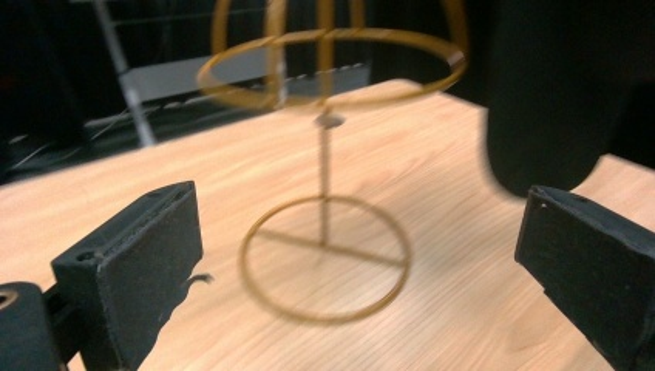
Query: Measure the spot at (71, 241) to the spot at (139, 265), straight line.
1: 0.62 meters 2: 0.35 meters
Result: 2
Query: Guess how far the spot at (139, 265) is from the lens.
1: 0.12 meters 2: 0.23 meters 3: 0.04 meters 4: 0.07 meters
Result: 4
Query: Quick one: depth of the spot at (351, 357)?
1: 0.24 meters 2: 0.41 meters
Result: 1
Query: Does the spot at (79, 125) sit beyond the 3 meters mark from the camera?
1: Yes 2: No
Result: 2
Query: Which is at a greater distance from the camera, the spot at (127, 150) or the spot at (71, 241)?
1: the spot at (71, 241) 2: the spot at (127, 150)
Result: 2
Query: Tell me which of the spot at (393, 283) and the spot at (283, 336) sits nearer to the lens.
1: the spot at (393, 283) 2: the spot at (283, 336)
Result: 2
